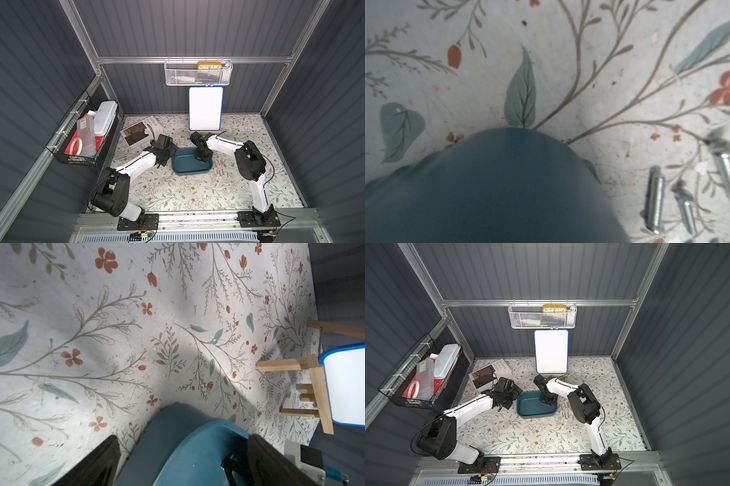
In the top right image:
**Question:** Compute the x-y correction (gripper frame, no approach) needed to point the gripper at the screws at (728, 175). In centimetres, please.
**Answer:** 9.4 cm right; 2.4 cm up

